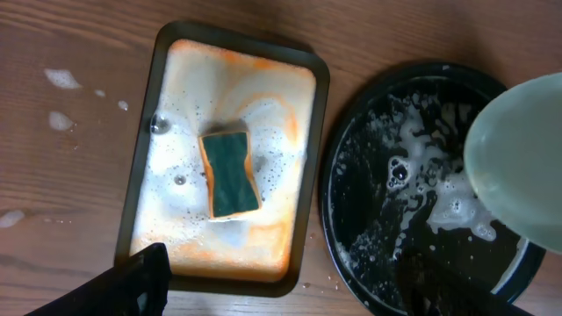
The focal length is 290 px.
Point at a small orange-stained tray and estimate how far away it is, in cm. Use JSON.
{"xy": [148, 105], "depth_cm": 30.6}
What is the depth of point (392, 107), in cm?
37.8
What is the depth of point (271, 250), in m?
0.332
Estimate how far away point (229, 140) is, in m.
0.302
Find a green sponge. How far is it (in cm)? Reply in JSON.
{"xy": [230, 171], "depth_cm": 30.3}
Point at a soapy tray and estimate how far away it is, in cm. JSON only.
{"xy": [184, 211], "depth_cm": 31.3}
